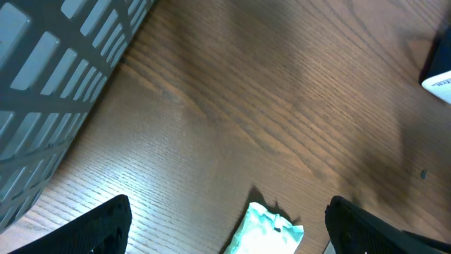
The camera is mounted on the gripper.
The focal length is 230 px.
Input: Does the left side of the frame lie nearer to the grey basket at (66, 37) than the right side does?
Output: Yes
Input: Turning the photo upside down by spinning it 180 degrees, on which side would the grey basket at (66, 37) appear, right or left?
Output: Right
